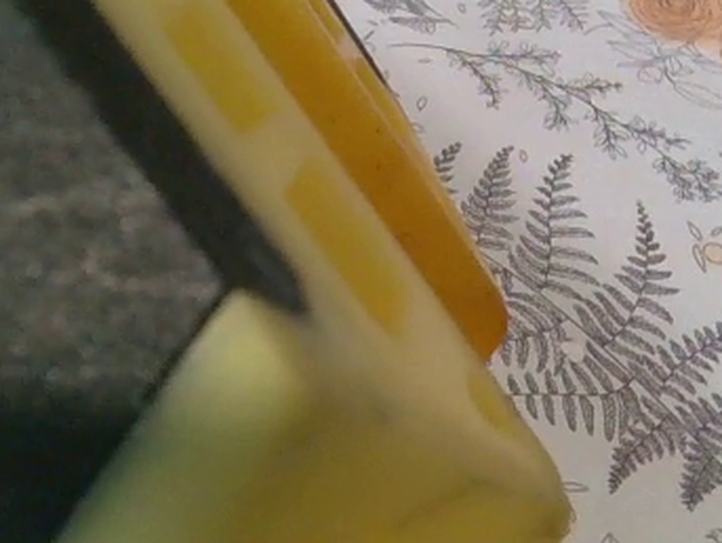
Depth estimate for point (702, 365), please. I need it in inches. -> 9.5 in
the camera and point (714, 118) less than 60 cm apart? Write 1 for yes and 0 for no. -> 1
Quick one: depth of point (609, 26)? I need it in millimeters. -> 319 mm
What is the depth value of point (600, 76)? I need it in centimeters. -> 30.4 cm
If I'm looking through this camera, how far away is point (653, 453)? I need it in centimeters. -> 22.9 cm
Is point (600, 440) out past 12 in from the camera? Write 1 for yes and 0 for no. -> 0
